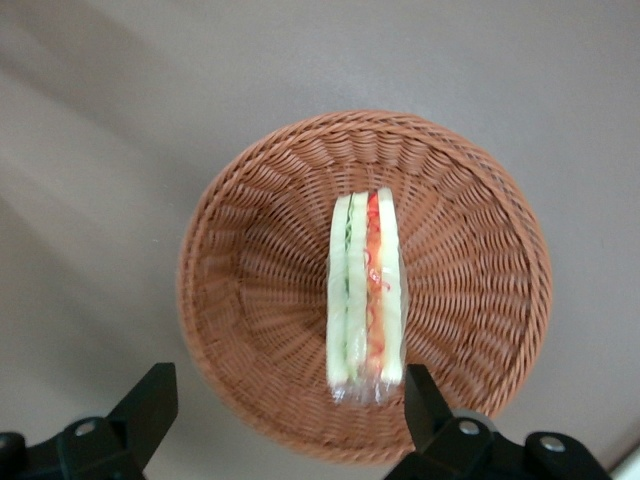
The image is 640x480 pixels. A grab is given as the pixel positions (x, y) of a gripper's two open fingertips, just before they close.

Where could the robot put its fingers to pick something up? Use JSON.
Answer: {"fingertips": [[313, 340], [418, 332]]}

